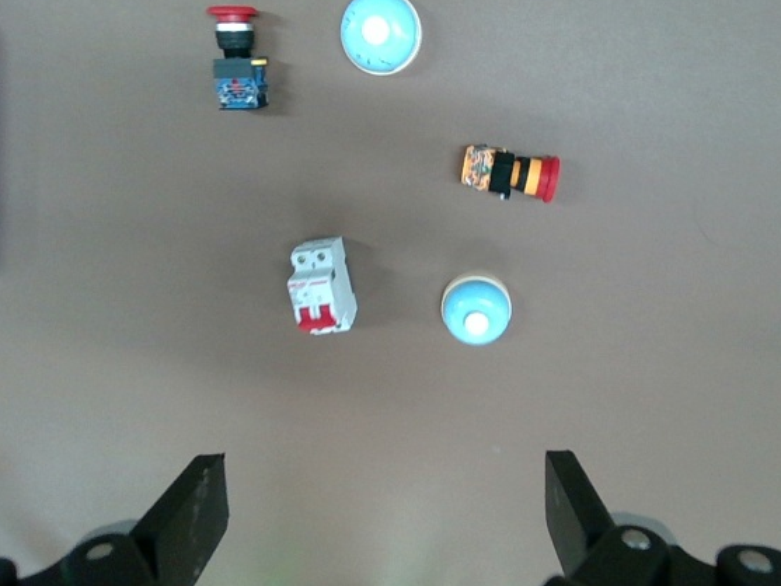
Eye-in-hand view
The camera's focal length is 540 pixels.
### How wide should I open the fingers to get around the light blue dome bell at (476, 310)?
Best guess: 6.1 cm.

